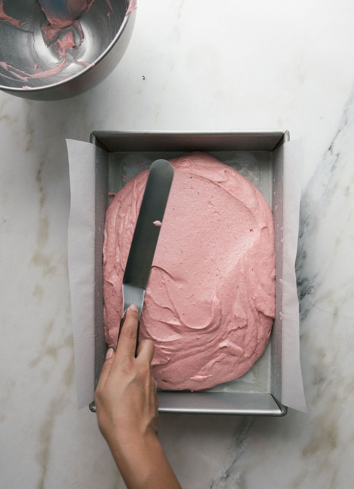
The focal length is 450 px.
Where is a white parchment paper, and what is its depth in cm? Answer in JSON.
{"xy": [86, 270], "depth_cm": 52.3}
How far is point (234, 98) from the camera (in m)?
0.571
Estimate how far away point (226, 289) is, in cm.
52.7
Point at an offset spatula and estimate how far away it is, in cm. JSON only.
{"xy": [145, 239], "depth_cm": 51.5}
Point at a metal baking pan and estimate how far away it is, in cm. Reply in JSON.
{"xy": [268, 181], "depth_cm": 56.5}
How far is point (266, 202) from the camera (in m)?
0.557
